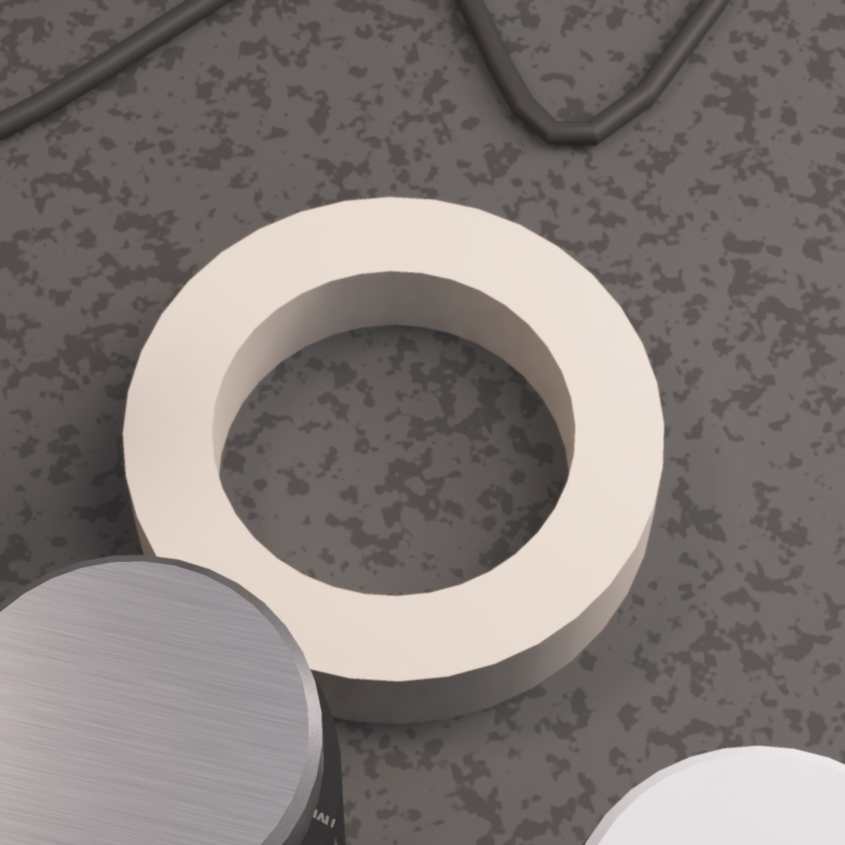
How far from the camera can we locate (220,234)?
2.113 ft

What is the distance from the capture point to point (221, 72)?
2.178 ft

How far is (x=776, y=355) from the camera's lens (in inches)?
24.85

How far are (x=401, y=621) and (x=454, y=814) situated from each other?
4.2cm

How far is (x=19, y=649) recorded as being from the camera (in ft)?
1.443

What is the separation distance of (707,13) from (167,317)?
0.502 ft

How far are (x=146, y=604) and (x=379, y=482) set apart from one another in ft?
0.581

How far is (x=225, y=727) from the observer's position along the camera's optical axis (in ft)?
1.424

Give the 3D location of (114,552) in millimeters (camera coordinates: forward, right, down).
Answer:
(609, -66, 28)

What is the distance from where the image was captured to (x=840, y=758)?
23.18 inches

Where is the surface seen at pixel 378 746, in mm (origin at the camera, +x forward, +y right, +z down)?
(589, -9, 67)

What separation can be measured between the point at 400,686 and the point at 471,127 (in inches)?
5.86

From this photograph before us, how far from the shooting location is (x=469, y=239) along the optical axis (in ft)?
2.022

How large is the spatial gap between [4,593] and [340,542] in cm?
7.2

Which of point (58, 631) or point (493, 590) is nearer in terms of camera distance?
point (58, 631)

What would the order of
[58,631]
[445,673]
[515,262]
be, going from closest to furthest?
[58,631]
[445,673]
[515,262]

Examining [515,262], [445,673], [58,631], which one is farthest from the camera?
[515,262]

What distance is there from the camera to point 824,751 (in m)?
0.589

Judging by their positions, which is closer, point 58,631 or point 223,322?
point 58,631

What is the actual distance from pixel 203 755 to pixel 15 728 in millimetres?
29

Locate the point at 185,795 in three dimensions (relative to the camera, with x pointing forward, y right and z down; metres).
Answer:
(0.429, -0.036, 0.056)

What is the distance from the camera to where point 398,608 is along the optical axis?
0.577m
